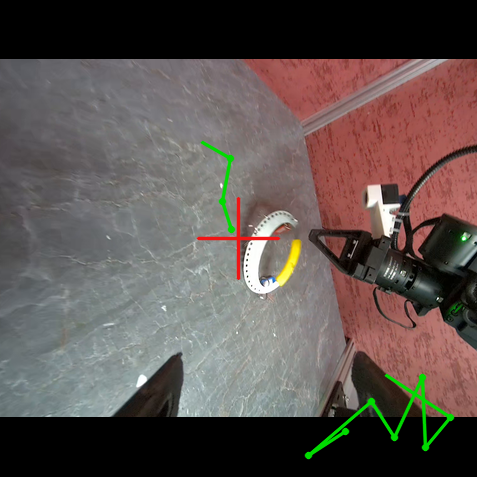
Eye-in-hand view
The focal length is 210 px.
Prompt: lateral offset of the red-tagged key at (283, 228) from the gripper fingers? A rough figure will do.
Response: Right by 3cm

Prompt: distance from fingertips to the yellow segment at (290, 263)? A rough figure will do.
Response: 28cm

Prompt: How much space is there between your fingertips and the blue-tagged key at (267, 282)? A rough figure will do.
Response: 26cm

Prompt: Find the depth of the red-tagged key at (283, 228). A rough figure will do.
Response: 38cm

